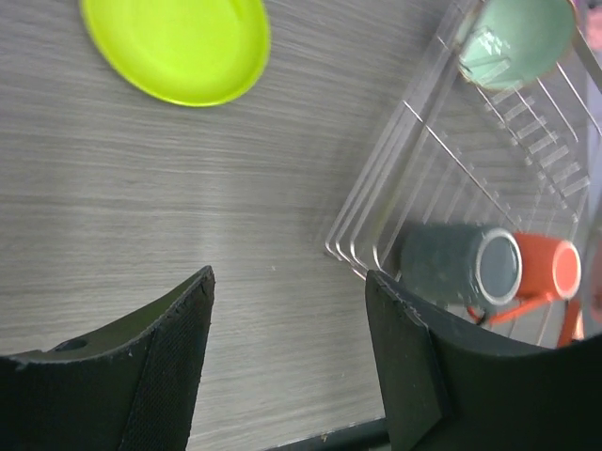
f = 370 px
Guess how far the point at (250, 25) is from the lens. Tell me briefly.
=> 33.9 cm from the camera.
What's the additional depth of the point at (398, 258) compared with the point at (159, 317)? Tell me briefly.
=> About 34.3 cm further away.
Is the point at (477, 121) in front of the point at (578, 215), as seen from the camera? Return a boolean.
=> true
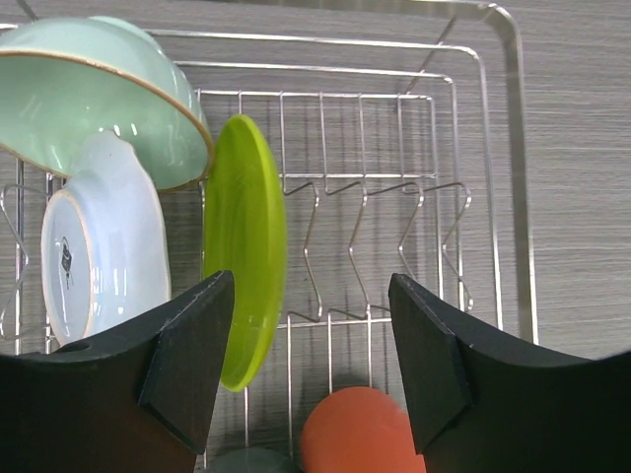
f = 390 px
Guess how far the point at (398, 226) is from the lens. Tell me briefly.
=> 31.8 cm from the camera.
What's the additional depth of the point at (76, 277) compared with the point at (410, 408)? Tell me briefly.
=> About 7.0 cm further away.
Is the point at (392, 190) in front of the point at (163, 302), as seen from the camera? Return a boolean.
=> false
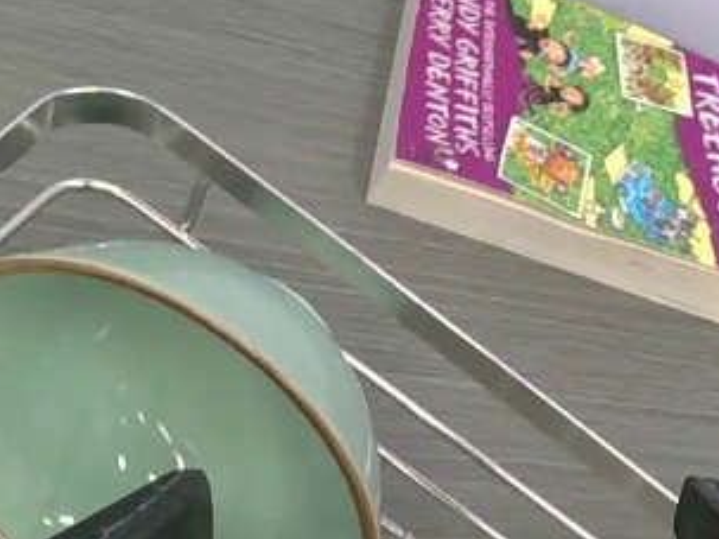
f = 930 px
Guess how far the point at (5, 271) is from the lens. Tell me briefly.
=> 19.8 cm from the camera.
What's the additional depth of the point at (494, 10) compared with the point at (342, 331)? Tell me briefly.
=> About 6.3 cm further away.
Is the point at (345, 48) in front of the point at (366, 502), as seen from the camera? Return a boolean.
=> false
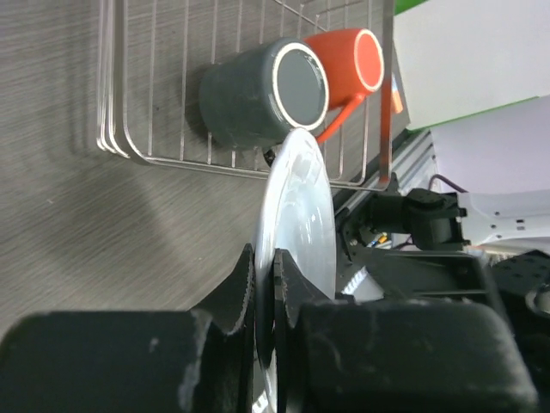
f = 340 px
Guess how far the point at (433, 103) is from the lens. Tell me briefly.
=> 65.7 cm from the camera.
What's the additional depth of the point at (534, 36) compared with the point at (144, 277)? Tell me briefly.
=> About 22.6 cm further away.
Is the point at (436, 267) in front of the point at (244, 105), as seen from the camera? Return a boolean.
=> true
